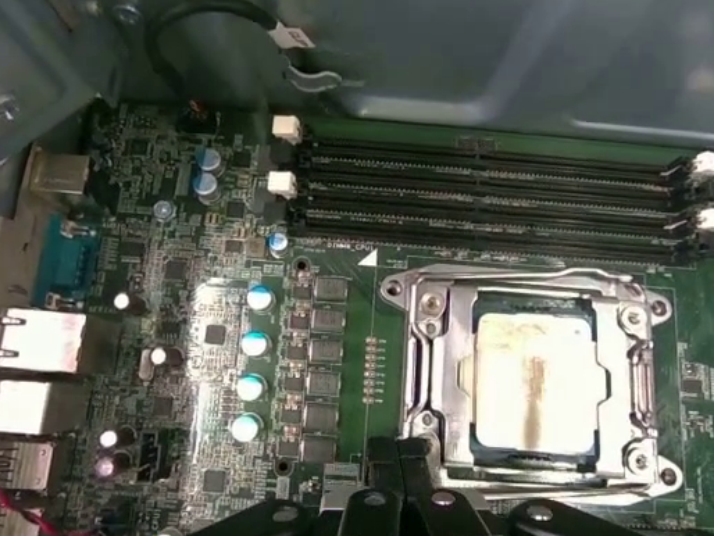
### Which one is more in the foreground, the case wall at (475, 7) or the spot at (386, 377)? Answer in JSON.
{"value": "case wall at (475, 7)"}

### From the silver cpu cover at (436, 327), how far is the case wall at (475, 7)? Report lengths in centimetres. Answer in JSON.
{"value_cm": 9.8}

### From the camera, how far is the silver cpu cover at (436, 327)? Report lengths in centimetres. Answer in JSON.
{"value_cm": 18.5}

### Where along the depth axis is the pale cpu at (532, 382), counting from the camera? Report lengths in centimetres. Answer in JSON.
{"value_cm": 17.9}

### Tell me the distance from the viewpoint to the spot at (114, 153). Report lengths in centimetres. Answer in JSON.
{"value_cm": 19.6}

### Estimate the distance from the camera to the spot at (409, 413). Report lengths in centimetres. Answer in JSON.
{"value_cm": 17.9}

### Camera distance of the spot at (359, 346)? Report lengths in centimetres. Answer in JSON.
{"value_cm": 18.6}

